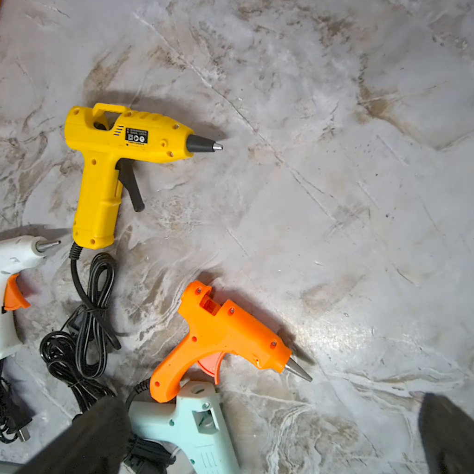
tool-frame up/down offset to the yellow glue gun at (146, 136) = 4.3 cm up.
TCP lateral offset to the yellow glue gun at (146, 136) = 10.0 cm left.
the orange gun at (224, 330) left or right of hand = Left.
measured depth of the orange gun at (224, 330) = 25.9 cm.
